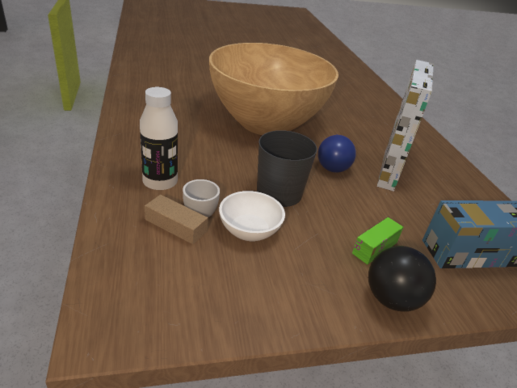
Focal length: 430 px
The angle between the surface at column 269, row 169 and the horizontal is 86 deg.
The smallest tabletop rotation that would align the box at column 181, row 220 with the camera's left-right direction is 30 deg.
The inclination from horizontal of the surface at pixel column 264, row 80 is 57 deg.
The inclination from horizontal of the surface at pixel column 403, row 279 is 49 deg.
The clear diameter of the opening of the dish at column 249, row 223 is 73 millimeters.
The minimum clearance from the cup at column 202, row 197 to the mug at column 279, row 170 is 60 millimeters.
